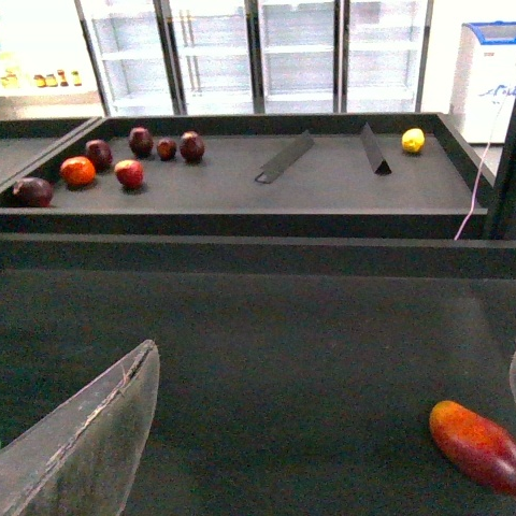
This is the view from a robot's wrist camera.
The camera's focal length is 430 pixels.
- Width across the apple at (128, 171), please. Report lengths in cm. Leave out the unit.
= 6.9
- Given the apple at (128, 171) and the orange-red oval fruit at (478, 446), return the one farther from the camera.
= apple
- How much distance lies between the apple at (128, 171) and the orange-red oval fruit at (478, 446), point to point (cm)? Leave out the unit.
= 104.3
